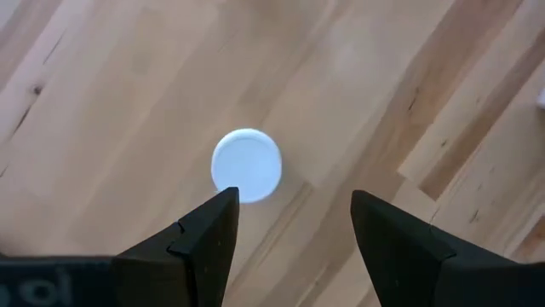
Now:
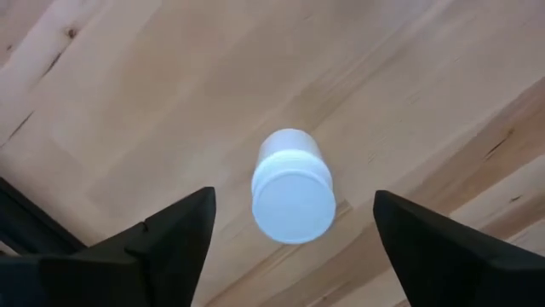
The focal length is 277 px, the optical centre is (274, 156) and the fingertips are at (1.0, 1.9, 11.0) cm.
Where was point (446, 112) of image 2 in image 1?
[362, 88]
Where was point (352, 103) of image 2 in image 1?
[284, 98]
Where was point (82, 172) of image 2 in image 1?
[59, 215]
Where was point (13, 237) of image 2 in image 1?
out of view
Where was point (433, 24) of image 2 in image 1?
[329, 23]
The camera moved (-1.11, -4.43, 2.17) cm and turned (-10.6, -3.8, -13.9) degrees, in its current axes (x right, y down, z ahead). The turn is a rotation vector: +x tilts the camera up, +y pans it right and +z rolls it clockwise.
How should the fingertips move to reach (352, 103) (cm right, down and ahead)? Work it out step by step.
Match in image 1: (284, 98)
Lens distortion: small
Corrected for the turn = (284, 98) rotated by (10.6, 3.8, 13.9) degrees = (324, 48)
Shift in y = 48 - 103 = -55 px
Pixels from centre = 48 - 156 = -108 px
Depth = (focal length × move down - pixels from centre × move ahead) / shift = (277 × (-4.43) - (-108) × 2.17) / (-55) = (-1227.11 - (-234.36)) / (-55) = -992.75 / (-55) = 18.1 cm
Right of the camera = (x - centre x) × depth / focal length = (352 - 274) × 18.1 / 277 = 5.1 cm
Down from the camera = (y - centre y) × depth / focal length = (103 - 156) × 18.1 / 277 = -3.5 cm
Offset = (right, down, depth) - fingertips = (5.1, -3.5, 18.1) - (1.0, 1.9, 11.0) = (4.1, -5.4, 7.1) cm
If I closed now, would that point be between the fingertips? no
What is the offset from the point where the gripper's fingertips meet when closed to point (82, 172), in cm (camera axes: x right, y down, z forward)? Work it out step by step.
Match in image 1: (59, 215)
Lens distortion: small
Corrected for the turn = (59, 215) rotated by (10.6, 3.8, 13.9) degrees = (87, 114)
Shift in y = 114 - 172 = -58 px
Pixels from centre = 114 - 156 = -42 px
Depth = (focal length × move down - pixels from centre × move ahead) / shift = (277 × (-4.43) - (-42) × 2.17) / (-58) = (-1227.11 - (-91.14)) / (-58) = -1135.97 / (-58) = 19.6 cm
Right of the camera ≈ -13.8 cm
Down from the camera ≈ 1.2 cm
Offset = (right, down, depth) - fingertips = (-13.8, 1.2, 19.6) - (1.0, 1.9, 11.0) = (-14.8, -0.7, 8.6) cm
If I closed now, would that point be between the fingertips? no
